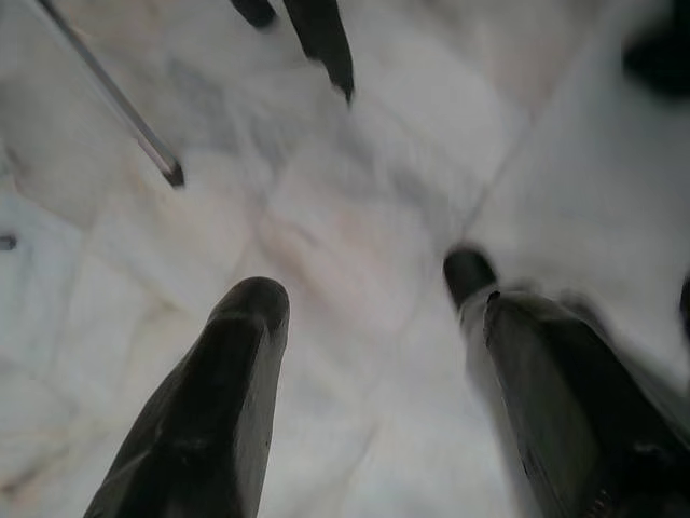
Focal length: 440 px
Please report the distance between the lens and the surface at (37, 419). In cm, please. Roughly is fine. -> 82
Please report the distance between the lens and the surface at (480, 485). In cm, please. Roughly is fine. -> 65
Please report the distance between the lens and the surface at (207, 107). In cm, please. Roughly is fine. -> 70
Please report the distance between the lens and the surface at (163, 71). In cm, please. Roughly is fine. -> 72
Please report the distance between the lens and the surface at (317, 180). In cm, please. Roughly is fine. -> 67
